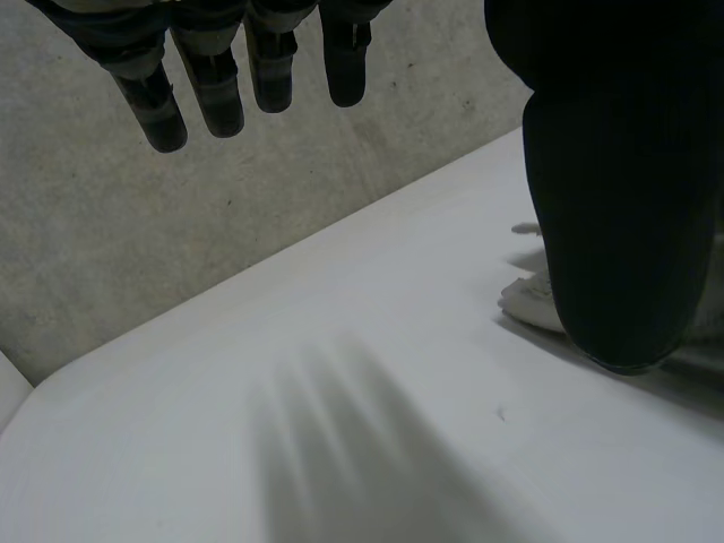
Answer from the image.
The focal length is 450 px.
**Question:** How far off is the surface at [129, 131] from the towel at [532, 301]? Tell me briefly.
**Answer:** Straight line: 55.6 cm.

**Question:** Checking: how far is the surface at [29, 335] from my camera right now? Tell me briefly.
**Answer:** Depth: 59.9 cm.

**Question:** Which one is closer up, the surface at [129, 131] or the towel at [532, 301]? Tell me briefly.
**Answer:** Going with the towel at [532, 301].

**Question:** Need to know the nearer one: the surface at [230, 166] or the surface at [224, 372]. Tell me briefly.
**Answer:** The surface at [224, 372] is closest.

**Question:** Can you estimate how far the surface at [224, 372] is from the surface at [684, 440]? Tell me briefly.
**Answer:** Approximately 33.2 cm.

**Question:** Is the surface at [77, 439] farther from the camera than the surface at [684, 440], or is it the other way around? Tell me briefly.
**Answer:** The surface at [77, 439] is further away.

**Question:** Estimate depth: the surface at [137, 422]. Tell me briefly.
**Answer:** Roughly 37.2 cm from the viewpoint.

